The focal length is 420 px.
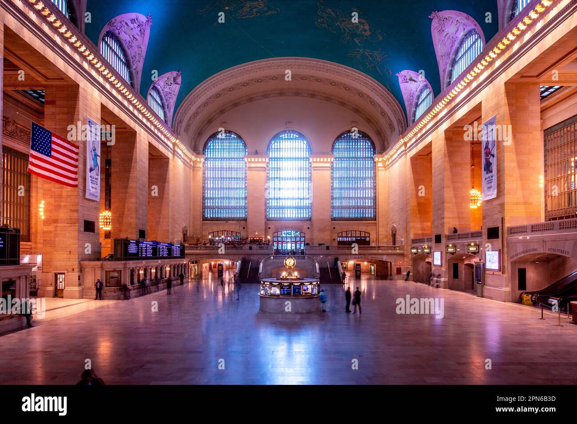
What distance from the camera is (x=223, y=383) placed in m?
7.24

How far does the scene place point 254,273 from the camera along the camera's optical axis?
34.1m

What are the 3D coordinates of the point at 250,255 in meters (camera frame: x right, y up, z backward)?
(-3.39, -3.84, -37.60)

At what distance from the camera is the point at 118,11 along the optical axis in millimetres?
22989

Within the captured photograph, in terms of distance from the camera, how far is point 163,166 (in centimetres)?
3669

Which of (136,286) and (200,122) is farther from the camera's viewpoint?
(200,122)

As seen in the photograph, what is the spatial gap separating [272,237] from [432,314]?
105 ft

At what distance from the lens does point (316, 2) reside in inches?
1179

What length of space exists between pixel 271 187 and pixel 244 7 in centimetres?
2173

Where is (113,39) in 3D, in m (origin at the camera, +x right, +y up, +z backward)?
(-10.39, 10.27, -25.24)

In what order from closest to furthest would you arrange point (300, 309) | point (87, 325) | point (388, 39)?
point (87, 325) < point (300, 309) < point (388, 39)

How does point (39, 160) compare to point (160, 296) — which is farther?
point (160, 296)

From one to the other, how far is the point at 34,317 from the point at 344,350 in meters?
11.3

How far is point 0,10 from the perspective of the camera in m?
14.5

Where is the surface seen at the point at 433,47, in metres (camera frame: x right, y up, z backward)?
(9.72, 10.98, -28.37)

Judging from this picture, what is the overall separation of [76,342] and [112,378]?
3.73 metres

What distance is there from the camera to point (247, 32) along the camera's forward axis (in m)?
33.5

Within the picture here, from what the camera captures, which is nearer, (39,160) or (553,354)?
(553,354)

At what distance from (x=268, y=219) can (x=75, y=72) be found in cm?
2960

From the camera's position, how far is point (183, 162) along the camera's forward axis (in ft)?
140

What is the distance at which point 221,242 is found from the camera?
45.8 m

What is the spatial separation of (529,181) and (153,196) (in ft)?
92.2
